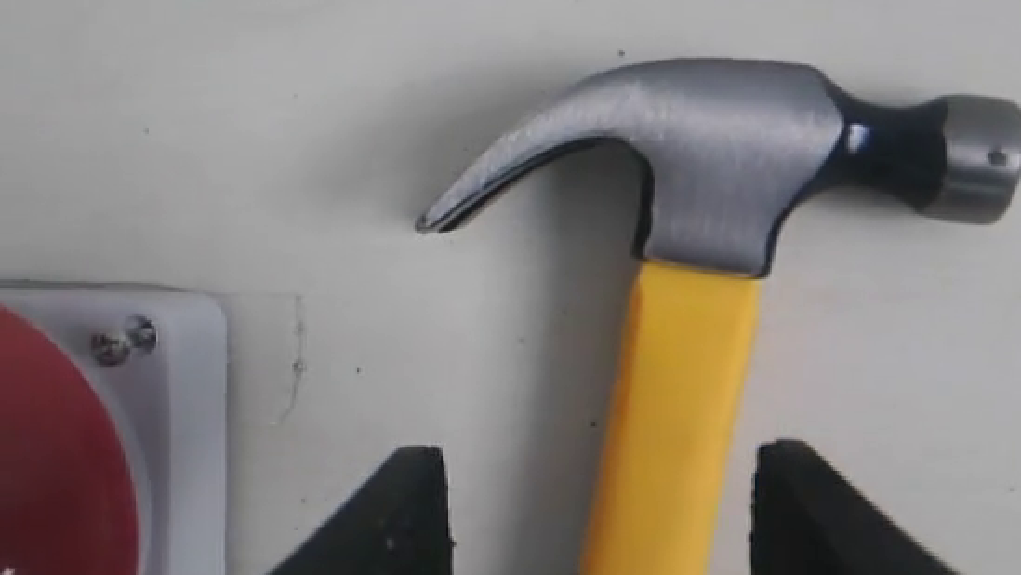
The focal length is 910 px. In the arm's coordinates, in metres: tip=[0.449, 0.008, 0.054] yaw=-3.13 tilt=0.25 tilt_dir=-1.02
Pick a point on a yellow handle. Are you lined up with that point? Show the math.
Yellow handle: pixel (679, 406)
Where the gripper would land: (633, 390)
Offset right in the picture ≈ 0.009 m
Offset up in the picture ≈ -0.002 m
Picture right, in the arm's axes = (cos(yaw), sin(yaw)) = (cos(-3.13), sin(-3.13)) = (-1.000, -0.012)
Picture up, in the arm's axes = (-sin(yaw), cos(yaw)) = (0.012, -1.000)
Move = offset right × picture right + offset up × picture up = 0.009 × (-1.000, -0.012) + (-0.002) × (0.012, -1.000) = (-0.009, 0.002) m
Target = tip + move = (0.449, 0.008) + (-0.009, 0.002) = (0.440, 0.010) m
Length of the move = √((-0.009)² + 0.002²) = 0.009 m
Lined up (within 0.02 m)? 0.009 < 0.02, so yes
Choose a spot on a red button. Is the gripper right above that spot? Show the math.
Red button: pixel (56, 481)
Where the gripper would land: (633, 390)
Offset right in the picture ≈ -0.101 m
Offset up in the picture ≈ -0.015 m
Picture right, in the arm's axes = (cos(yaw), sin(yaw)) = (cos(-3.13), sin(-3.13)) = (-1.000, -0.012)
Picture up, in the arm's axes = (-sin(yaw), cos(yaw)) = (0.012, -1.000)
Move = offset right × picture right + offset up × picture up = -0.101 × (-1.000, -0.012) + (-0.015) × (0.012, -1.000) = (0.101, 0.016) m
Target = tip + move = (0.449, 0.008) + (0.101, 0.016) = (0.550, 0.024) m
Length of the move = √(0.101² + 0.016²) = 0.102 m
Lined up (within 0.02 m)? 0.102 ≥ 0.02, so no
